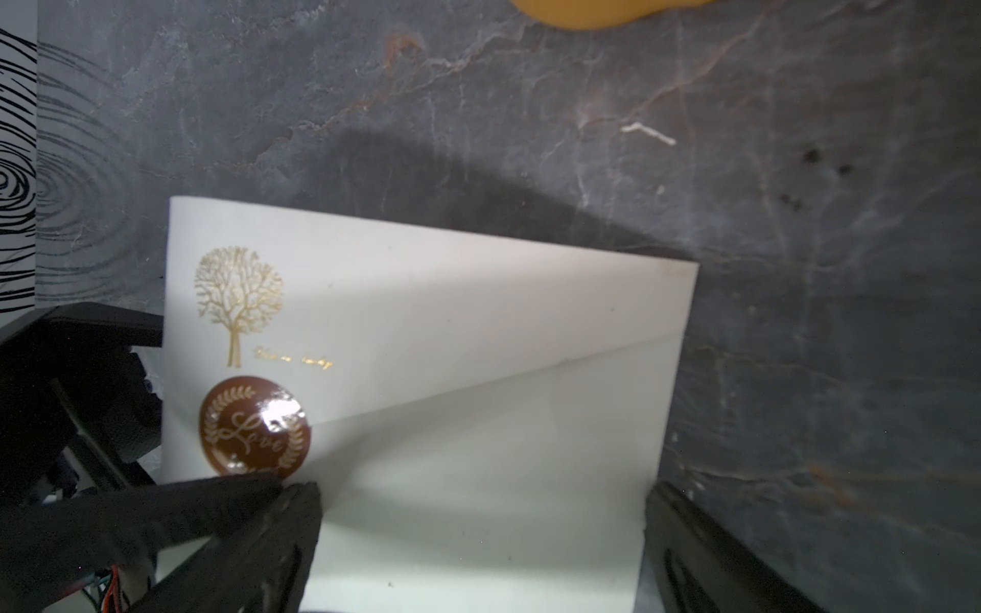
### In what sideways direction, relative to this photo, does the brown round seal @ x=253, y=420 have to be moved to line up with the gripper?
right

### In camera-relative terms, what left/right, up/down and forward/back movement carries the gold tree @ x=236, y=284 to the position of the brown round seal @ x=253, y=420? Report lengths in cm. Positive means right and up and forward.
[+0.4, -3.4, +0.1]

